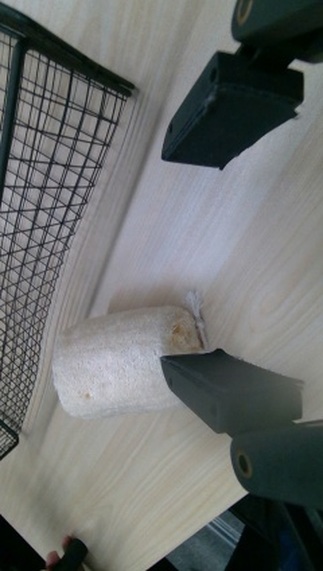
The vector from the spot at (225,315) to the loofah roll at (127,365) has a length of 7 centimetres.
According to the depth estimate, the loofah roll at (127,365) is 15 centimetres from the camera.
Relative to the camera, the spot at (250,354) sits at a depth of 18 centimetres.
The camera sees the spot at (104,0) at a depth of 15 centimetres.
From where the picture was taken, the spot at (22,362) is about 29 centimetres away.
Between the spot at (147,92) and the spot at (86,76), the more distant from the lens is the spot at (147,92).
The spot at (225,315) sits 18 centimetres from the camera.
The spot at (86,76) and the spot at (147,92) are 4 centimetres apart.
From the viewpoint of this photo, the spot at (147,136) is 17 centimetres away.
